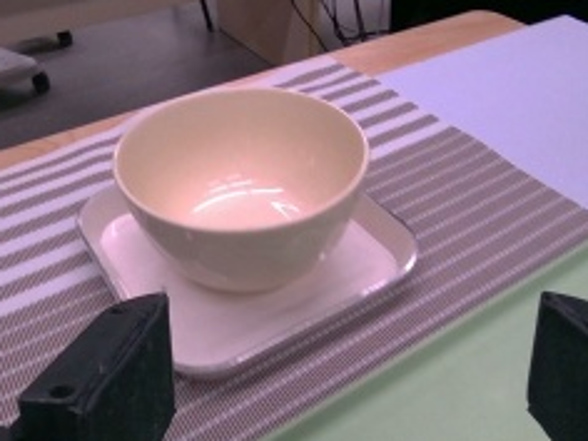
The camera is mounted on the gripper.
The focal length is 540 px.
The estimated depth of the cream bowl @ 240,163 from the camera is 30.8 cm.
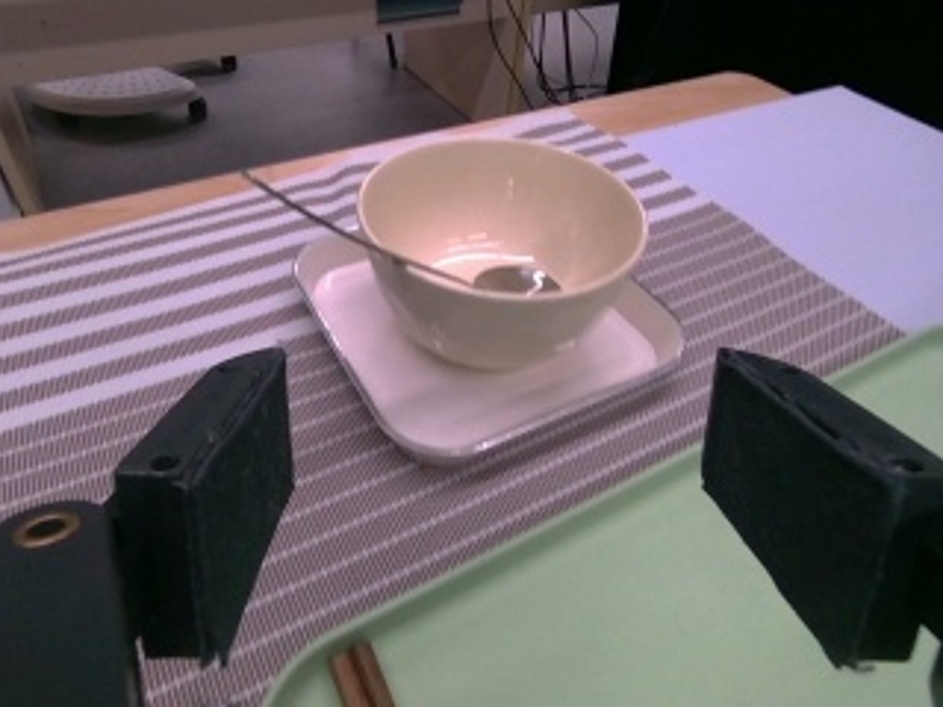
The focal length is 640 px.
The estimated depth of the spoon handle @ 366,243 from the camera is 24.7 cm.
